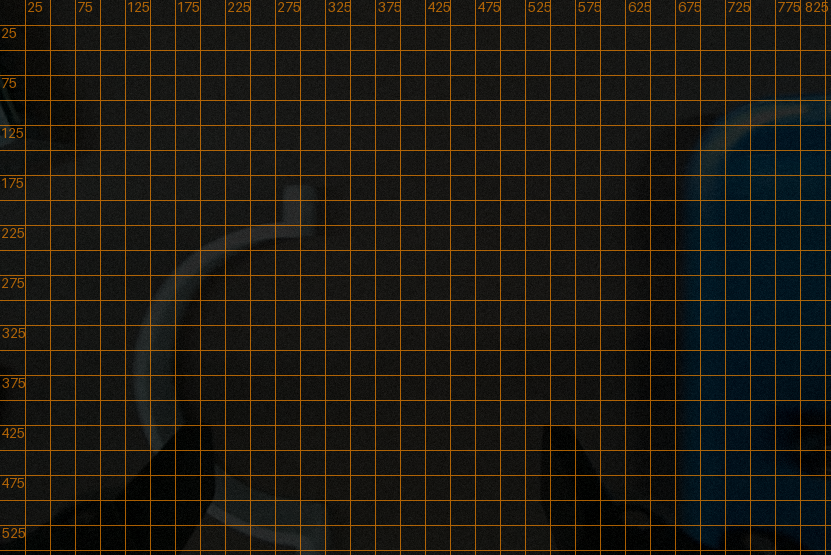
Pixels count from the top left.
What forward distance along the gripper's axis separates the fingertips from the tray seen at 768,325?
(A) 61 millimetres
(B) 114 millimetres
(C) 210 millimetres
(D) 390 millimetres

(B) 114 millimetres

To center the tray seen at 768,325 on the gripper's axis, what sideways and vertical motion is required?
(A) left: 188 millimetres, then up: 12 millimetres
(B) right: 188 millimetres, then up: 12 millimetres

(B) right: 188 millimetres, then up: 12 millimetres

